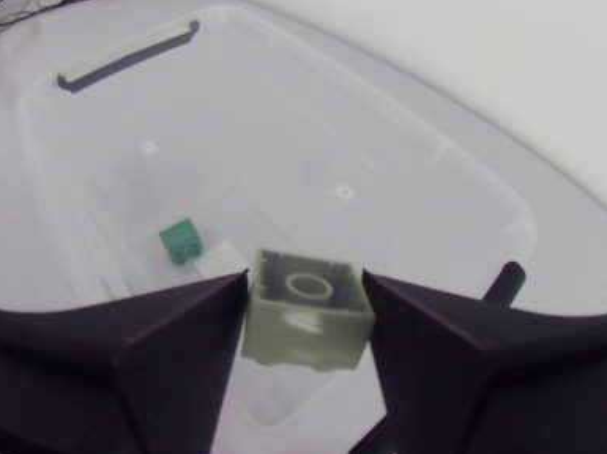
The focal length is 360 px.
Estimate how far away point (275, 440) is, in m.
0.224
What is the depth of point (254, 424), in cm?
23.0
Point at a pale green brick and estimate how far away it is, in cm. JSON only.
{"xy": [309, 308], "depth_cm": 9.8}
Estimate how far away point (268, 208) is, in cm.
35.8
